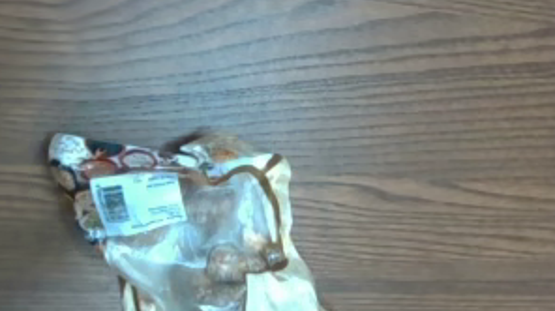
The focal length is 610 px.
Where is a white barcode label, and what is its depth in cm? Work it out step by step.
Pixel: (139, 199)
Edges: (98, 210), (178, 190)
Apparent size = sqrt((178 - 98)**2 + (210 - 190)**2) = 82 px
True size ~ 4.7 cm
Distance = focal length * true size / apparent size = 610 * 4.7 / 82 = 35.0 cm
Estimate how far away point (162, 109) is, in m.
0.39
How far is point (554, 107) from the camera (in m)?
0.46
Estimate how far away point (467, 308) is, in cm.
45.7
